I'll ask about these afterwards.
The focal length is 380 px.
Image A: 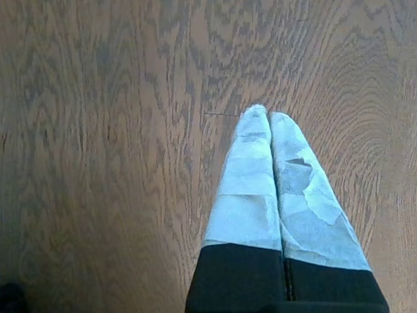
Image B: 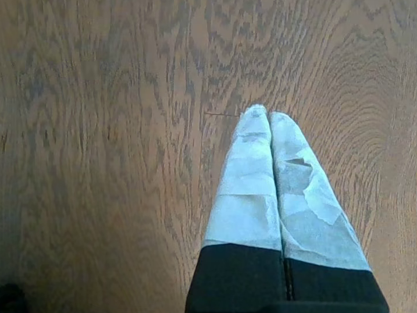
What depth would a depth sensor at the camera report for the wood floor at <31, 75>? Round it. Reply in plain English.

In this image, the depth of the wood floor at <31, 75> is roughly 54 cm.

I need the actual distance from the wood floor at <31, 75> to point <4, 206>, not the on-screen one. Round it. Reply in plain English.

The straight-line distance between the wood floor at <31, 75> and point <4, 206> is 20 cm.

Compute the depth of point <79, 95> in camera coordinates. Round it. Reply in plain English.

The scene depth at point <79, 95> is 55 cm.

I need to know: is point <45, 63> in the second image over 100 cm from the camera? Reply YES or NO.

NO

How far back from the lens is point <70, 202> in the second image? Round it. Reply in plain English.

Point <70, 202> in the second image lies at roughly 58 cm from the camera.

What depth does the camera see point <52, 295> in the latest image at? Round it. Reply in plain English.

The camera is separated from point <52, 295> in the latest image by 62 cm.

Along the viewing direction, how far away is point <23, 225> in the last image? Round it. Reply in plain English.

The camera sees point <23, 225> in the last image at a depth of 59 cm.

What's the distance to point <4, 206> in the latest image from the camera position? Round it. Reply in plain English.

From the look of it, point <4, 206> in the latest image is 59 cm from the camera.

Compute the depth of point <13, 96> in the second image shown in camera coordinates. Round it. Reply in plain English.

The scene depth at point <13, 96> in the second image shown is 55 cm.

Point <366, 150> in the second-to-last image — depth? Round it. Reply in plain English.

The picture puts point <366, 150> in the second-to-last image at a depth of 54 cm.

